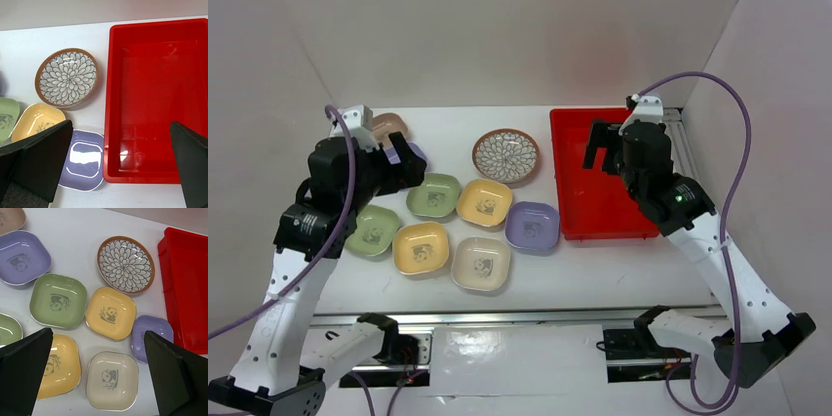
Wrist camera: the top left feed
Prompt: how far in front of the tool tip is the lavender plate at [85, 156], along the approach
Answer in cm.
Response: Roughly 10.3 centimetres.

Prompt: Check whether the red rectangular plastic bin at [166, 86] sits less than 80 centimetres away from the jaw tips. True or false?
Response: true

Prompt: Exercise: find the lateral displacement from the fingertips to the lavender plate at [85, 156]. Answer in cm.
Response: 10.9 centimetres left to line up with the lavender plate at [85, 156].

